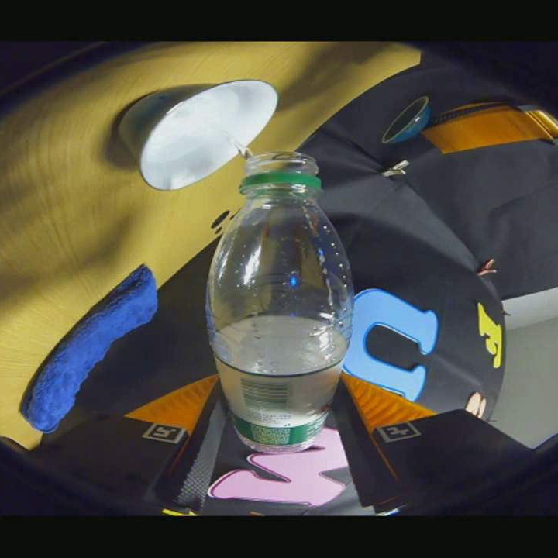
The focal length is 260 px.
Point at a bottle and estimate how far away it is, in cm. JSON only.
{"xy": [279, 310], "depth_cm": 9.3}
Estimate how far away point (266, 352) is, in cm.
9.7
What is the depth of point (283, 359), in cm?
9.7
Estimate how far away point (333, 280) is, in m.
0.10
